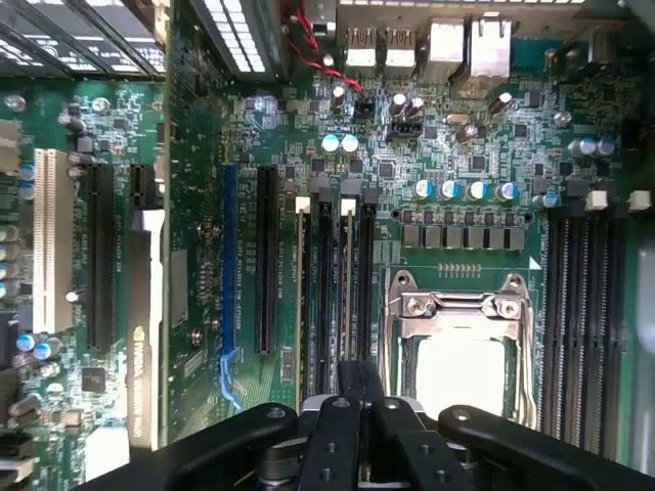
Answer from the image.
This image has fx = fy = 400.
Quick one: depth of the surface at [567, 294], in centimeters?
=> Approximately 20.0 centimeters.
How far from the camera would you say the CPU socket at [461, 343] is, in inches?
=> Approximately 7.7 inches.
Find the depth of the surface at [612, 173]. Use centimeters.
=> Approximately 20.0 centimeters.
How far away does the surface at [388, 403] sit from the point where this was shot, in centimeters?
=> Approximately 12.1 centimeters.
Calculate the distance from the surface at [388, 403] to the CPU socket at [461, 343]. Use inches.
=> Approximately 3.5 inches.
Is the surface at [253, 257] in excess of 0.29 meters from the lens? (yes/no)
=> No.
